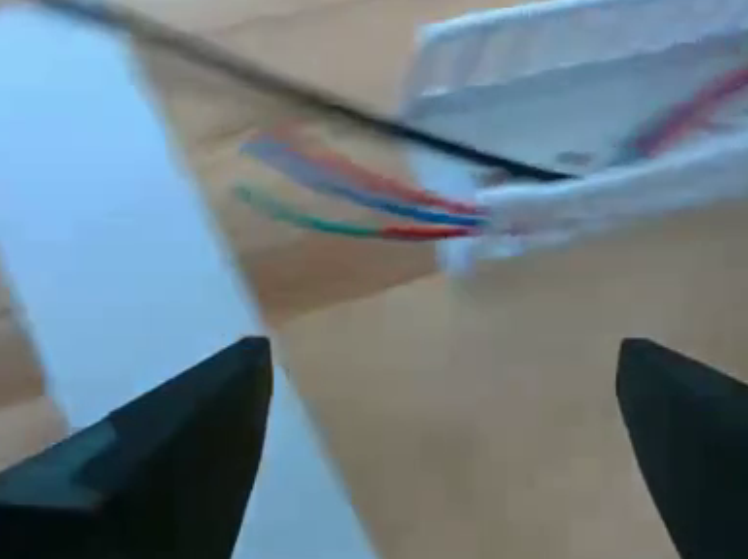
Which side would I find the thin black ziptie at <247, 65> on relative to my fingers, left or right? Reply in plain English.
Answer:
For alignment with the thin black ziptie at <247, 65>, the direction of travel is left.
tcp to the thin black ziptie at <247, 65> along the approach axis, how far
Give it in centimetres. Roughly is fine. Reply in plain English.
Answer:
Projected onto the approach axis, the distance from the fingertips to the thin black ziptie at <247, 65> comes to 11 centimetres.
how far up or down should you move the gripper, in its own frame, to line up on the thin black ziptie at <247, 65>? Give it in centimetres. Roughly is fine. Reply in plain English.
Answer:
For the arm to point straight at the thin black ziptie at <247, 65>, its up/down shift in the tool frame is 4 centimetres up.
